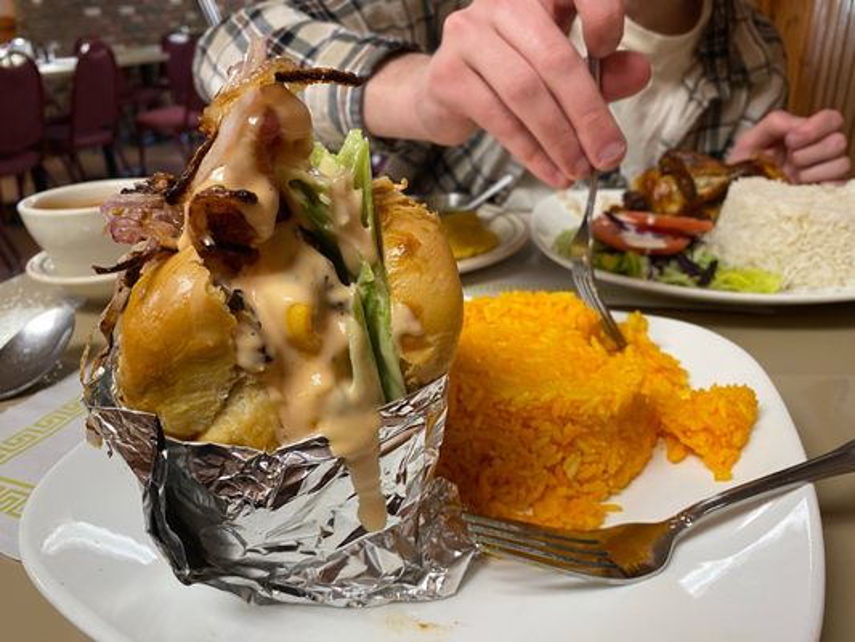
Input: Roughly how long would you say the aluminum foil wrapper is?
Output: 0.118 meters.
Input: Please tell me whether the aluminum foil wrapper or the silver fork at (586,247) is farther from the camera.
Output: The silver fork.
